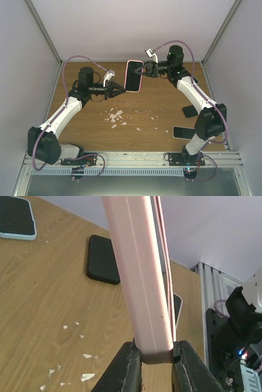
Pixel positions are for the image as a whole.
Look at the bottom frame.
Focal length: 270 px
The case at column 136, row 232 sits 4.9 centimeters from the gripper's fingertips.
